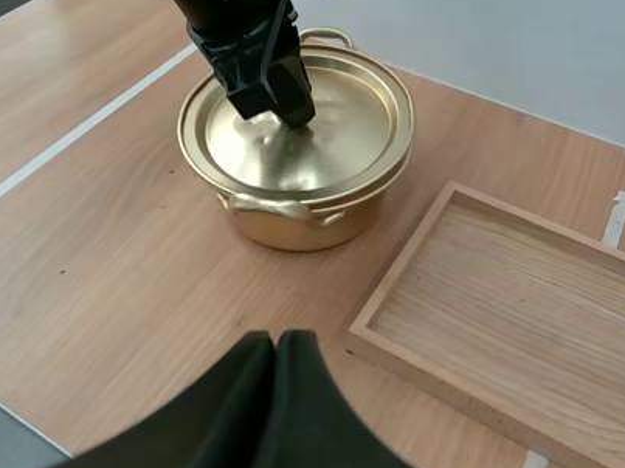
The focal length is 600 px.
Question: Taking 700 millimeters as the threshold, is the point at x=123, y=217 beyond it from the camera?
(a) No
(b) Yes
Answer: (a) No

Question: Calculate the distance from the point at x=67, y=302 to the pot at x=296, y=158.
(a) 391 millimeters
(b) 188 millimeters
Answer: (b) 188 millimeters

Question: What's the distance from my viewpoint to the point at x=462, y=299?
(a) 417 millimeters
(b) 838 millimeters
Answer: (a) 417 millimeters

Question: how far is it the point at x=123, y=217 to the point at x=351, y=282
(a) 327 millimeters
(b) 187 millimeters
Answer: (b) 187 millimeters

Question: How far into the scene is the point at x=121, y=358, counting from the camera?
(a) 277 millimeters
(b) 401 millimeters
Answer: (b) 401 millimeters

